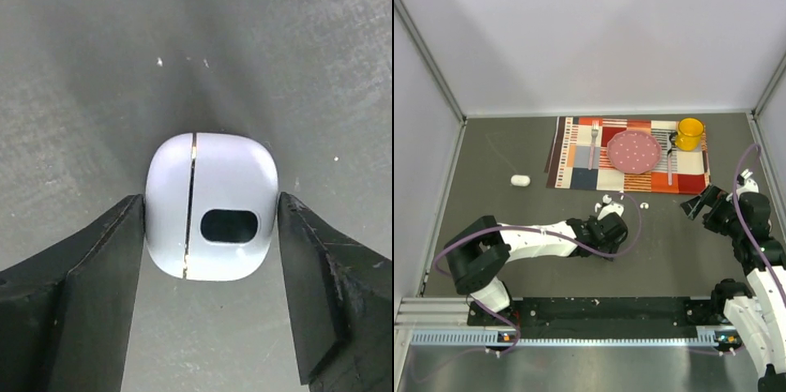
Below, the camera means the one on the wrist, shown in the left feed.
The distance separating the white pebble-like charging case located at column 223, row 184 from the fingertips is 1.7cm.
